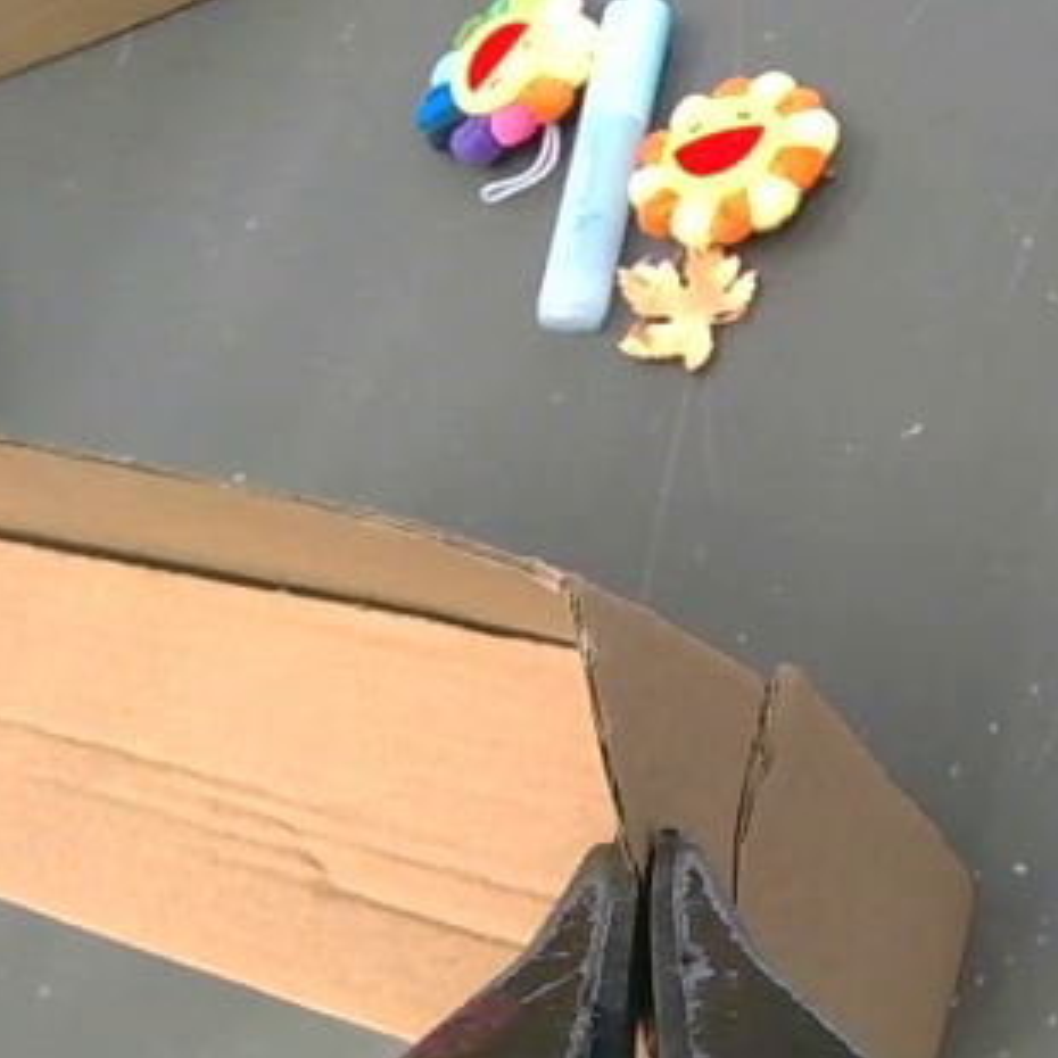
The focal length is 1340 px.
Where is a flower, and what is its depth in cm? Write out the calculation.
Location: (513, 73)
Edge pixels: (427, 135), (586, 16)
Size in pixels = √((586 − 427)² + (135 − 16)²) = 199 px
Actual size ≈ 6.8 cm
Distance from the camera = focal length × actual size / size in pixels = 1340 × 6.8 / 199 = 45.8 cm
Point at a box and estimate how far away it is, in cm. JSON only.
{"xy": [308, 749], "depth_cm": 20.4}
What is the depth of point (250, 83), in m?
0.525
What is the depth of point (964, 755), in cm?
35.4
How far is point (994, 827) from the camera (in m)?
0.346
